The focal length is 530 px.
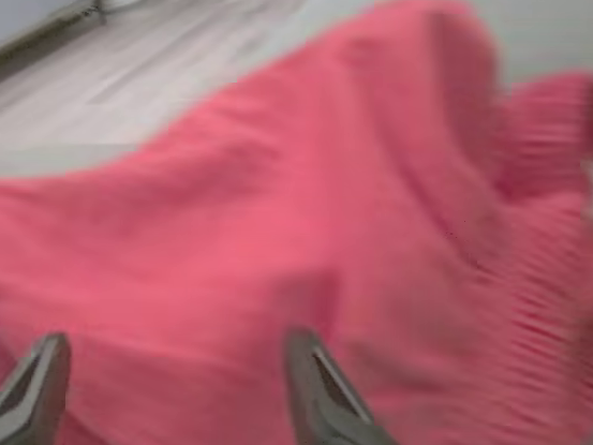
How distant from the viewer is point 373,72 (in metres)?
0.140

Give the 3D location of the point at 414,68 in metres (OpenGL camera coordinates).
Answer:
(0.026, 0.035, -0.139)

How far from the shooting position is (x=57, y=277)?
0.117 meters

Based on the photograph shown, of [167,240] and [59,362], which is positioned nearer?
[59,362]

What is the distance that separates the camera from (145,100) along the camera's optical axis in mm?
1732

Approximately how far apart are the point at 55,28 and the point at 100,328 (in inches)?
131.20

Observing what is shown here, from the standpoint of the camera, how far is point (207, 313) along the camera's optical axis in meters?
0.112

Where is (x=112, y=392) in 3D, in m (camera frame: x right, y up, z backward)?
(-0.038, -0.036, -0.103)

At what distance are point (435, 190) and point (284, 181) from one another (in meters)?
0.035

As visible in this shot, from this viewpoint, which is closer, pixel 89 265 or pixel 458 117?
pixel 89 265

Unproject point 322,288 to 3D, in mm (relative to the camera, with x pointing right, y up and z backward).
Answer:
(5, -14, -118)

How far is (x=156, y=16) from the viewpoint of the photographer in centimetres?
284.9

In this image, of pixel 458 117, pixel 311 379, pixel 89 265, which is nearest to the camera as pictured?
pixel 311 379

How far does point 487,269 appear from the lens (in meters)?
0.132

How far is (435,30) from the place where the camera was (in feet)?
0.479

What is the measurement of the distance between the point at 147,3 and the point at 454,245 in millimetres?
3498

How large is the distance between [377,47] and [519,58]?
401 mm

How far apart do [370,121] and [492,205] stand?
0.113 ft

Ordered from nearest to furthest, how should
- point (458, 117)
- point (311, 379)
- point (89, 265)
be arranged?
1. point (311, 379)
2. point (89, 265)
3. point (458, 117)

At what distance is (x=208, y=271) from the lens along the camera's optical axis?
0.395 feet

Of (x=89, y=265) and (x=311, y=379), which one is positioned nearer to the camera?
(x=311, y=379)

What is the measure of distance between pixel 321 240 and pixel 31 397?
0.235ft

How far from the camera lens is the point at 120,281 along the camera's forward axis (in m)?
0.119
